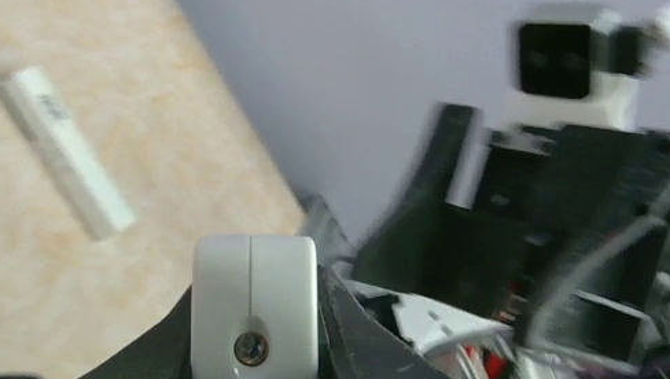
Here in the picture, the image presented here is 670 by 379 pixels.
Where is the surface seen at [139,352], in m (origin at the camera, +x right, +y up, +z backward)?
(-0.031, -0.026, -0.091)

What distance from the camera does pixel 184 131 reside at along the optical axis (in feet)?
2.163

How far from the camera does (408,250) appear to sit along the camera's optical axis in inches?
10.92

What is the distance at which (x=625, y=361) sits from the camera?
24.6cm

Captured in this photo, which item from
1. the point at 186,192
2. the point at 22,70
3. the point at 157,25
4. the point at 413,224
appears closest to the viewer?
the point at 413,224

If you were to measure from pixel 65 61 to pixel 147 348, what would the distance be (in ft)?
1.667

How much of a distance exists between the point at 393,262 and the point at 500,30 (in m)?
0.560

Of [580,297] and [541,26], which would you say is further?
[541,26]

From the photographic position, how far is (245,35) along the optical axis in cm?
81.4

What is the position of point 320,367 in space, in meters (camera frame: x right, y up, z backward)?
(-0.003, -0.031, -0.102)

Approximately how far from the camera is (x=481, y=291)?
288 millimetres

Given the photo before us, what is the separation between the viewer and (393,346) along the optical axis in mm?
104

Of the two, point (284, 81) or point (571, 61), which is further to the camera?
point (284, 81)

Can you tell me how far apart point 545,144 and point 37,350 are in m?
0.356

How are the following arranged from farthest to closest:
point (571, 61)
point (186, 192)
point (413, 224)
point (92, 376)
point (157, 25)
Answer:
point (157, 25), point (186, 192), point (571, 61), point (413, 224), point (92, 376)

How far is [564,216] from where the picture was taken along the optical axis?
27.2cm

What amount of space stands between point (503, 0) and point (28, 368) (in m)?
0.641

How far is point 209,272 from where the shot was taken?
91 mm

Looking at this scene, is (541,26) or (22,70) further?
(22,70)

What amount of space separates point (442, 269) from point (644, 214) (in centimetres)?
9.0

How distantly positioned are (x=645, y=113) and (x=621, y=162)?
0.570m

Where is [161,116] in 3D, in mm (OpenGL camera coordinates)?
(-189, 80, -630)

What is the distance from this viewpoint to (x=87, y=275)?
1.520ft
